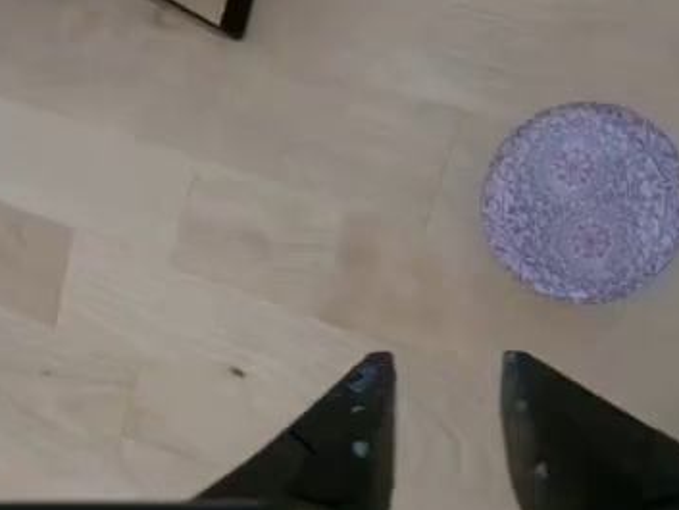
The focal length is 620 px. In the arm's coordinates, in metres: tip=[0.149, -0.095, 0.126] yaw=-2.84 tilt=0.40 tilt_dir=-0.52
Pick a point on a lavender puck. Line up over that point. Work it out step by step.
Lavender puck: at (585, 203)
Where the gripper would land: (506, 295)
Gap right in the image ≈ 0.026 m
Gap up in the image ≈ 0.033 m
Image right, in the arm's axes = (cos(yaw), sin(yaw)) = (cos(-2.84), sin(-2.84)) = (-0.955, -0.297)
Image up, in the arm's axes = (-sin(yaw), cos(yaw)) = (0.297, -0.955)
Move = gap right · image right + gap up · image up = 0.026 · (-0.955, -0.297) + 0.033 · (0.297, -0.955) = (-0.015, -0.039) m
Target = tip + move = (0.149, -0.095) + (-0.015, -0.039) = (0.134, -0.134) m
Distance to move = √((-0.015)² + (-0.039)²) = 0.042 m
Lined up before the move (within 0.02 m)? 0.042 ≥ 0.02, so no
